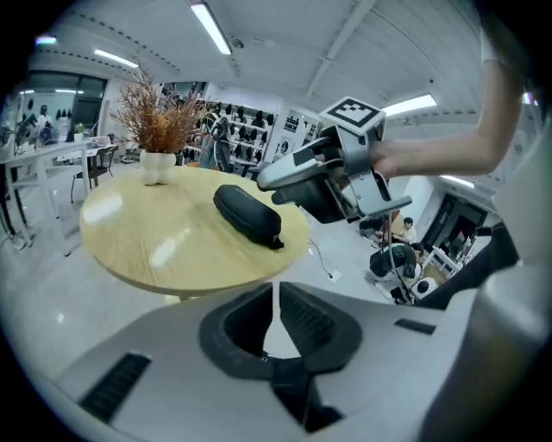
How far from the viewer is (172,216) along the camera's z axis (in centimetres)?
18.8

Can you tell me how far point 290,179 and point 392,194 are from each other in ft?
0.393

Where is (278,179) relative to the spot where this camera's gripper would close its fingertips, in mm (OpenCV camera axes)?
(-6, -102, 43)

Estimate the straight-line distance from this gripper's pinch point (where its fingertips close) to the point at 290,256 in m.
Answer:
0.098

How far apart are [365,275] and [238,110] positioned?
3.797 meters

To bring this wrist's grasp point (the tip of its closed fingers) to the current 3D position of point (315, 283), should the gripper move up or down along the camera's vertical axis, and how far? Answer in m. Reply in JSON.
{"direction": "down", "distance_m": 0.571}

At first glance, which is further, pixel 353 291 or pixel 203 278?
pixel 353 291

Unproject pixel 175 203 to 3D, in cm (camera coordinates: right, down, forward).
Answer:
(-20.5, -3.2, 22.4)

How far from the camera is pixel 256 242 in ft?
0.688

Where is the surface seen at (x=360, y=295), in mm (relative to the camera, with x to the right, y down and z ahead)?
(899, 828, 1142)

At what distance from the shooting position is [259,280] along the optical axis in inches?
5.95

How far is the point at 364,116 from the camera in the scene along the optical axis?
11.4cm

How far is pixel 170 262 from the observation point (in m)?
0.121

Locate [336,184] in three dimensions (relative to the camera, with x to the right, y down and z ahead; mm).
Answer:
(78, -45, 157)

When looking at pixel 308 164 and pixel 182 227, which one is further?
pixel 182 227

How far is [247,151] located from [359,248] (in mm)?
3031

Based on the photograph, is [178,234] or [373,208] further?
[178,234]

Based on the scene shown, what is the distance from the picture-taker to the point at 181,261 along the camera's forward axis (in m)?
0.129

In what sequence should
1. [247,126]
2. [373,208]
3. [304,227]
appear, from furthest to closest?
[247,126] → [304,227] → [373,208]

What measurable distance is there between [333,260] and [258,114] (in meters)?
3.069

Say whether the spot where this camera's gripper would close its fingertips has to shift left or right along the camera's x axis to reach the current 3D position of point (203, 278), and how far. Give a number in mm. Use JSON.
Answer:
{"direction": "left", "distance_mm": 88}

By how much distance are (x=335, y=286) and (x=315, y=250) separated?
54.9 cm

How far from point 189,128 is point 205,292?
0.355 meters

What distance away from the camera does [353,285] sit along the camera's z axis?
1.260 m

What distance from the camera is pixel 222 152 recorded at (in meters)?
1.256

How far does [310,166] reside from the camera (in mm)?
138

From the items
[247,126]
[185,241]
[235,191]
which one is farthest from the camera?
[247,126]
